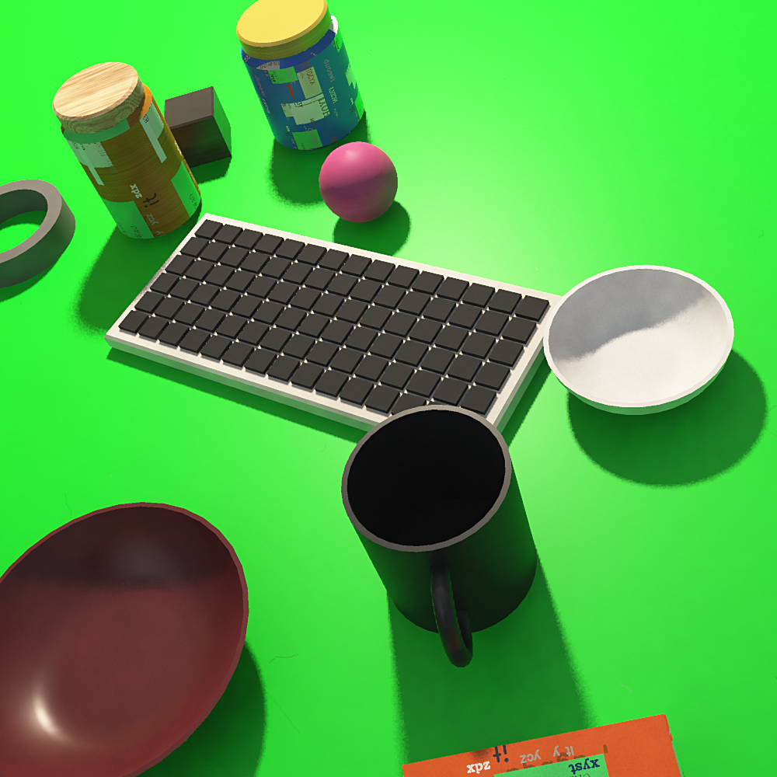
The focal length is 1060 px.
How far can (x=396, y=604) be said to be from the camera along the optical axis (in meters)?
0.566

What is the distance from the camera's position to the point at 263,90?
2.644 ft

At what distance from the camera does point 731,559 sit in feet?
1.796

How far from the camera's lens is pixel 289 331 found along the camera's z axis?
2.322 feet

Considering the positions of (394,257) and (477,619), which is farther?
(394,257)

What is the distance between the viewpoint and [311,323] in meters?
0.703

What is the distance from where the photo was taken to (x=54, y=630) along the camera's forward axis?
2.013 ft

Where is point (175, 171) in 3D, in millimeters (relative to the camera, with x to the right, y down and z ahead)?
(-159, -163, 796)

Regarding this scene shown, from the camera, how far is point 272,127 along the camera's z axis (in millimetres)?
844

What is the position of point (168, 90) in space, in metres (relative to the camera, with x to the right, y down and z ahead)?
(-0.198, -0.267, 0.952)

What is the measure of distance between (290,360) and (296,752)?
25.1 centimetres

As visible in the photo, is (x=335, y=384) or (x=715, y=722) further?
(x=335, y=384)

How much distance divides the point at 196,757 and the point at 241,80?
60.1 cm

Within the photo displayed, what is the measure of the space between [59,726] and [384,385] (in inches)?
10.57

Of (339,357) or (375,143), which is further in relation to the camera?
(375,143)

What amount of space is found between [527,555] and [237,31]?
0.466 metres

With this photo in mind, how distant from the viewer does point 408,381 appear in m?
0.656
